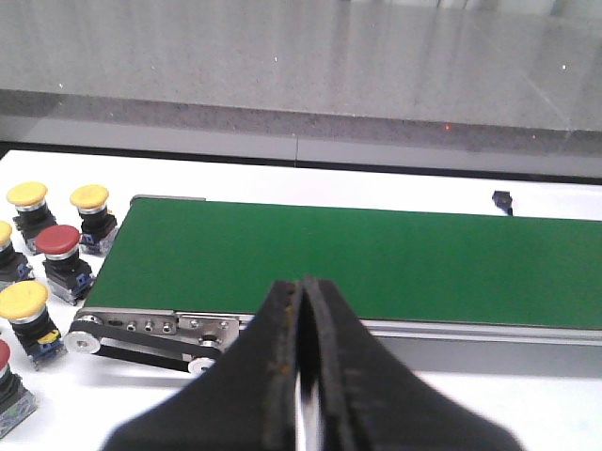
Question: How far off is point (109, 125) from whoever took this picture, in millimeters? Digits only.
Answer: 651

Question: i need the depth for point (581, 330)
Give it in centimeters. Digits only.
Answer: 39.9

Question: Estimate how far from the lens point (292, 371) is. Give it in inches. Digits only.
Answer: 3.0

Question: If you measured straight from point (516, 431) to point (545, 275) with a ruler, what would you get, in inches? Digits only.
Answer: 5.6

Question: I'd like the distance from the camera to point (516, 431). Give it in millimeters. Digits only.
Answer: 393

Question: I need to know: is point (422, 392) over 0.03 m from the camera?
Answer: Yep.

